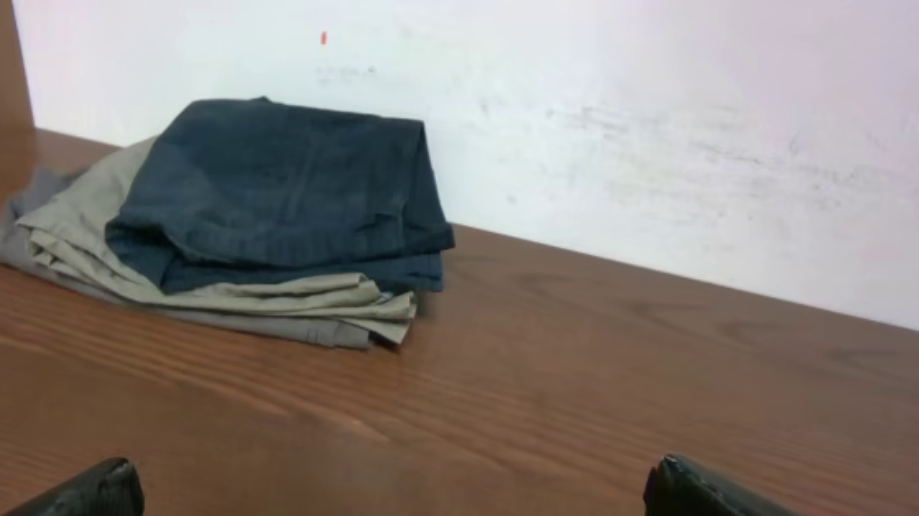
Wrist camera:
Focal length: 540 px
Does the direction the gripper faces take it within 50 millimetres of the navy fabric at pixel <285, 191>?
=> No
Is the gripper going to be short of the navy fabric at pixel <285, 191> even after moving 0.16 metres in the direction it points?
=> Yes
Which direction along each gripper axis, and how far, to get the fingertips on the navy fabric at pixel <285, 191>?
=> 90 millimetres to the left, 41 millimetres down and 354 millimetres forward
